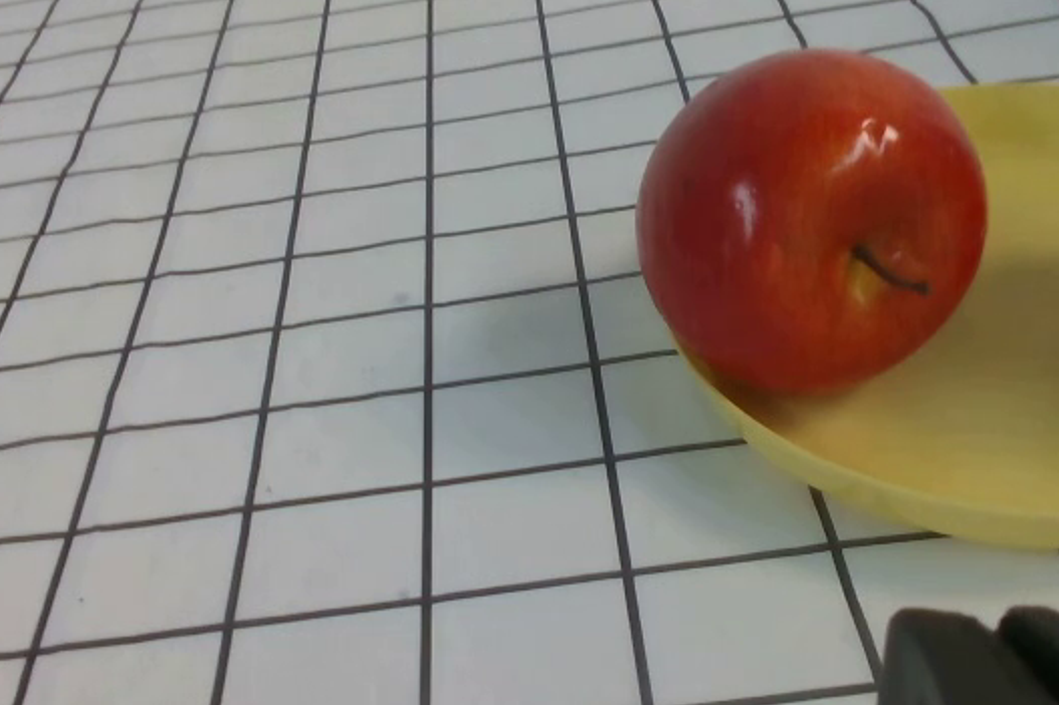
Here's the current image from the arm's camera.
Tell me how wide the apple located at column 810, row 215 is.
Something like 7.9 cm.
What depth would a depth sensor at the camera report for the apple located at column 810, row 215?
Roughly 26.6 cm from the viewpoint.
